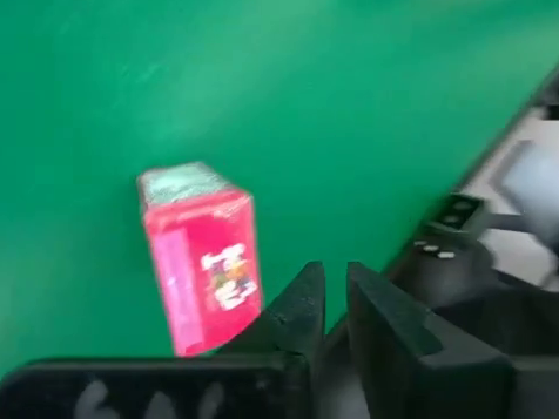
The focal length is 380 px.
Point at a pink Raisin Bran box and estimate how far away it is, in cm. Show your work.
Position in the image: (197, 208)
Opposite edges: (155, 265), (255, 248)
Size in pixels = √((255 − 155)² + (265 − 248)²) = 101 px
Actual size ≈ 4.2 cm
Depth = focal length × actual size ÷ size in pixels = 380 × 4.2 ÷ 101 = 15.8 cm
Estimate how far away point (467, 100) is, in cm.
38.7
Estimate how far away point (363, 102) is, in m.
0.329
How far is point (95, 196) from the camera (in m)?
0.247
